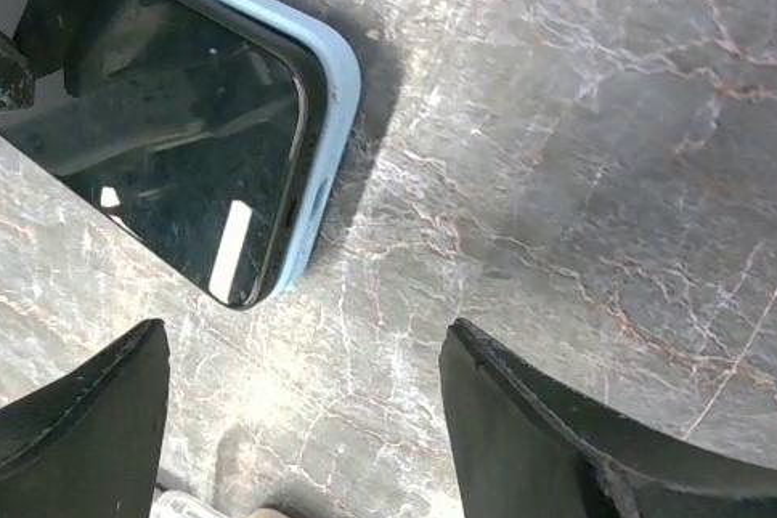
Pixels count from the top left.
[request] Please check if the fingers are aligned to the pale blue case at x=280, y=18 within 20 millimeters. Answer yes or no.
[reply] No.
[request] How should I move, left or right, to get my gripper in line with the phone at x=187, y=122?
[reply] left
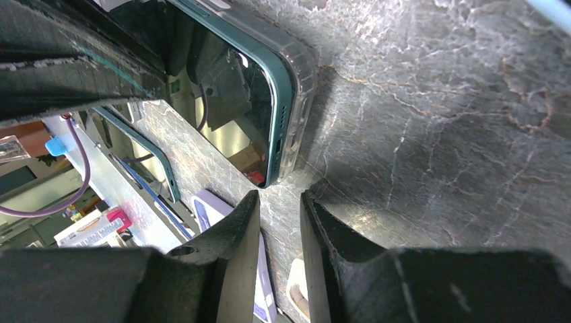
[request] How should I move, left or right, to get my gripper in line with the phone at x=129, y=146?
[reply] left
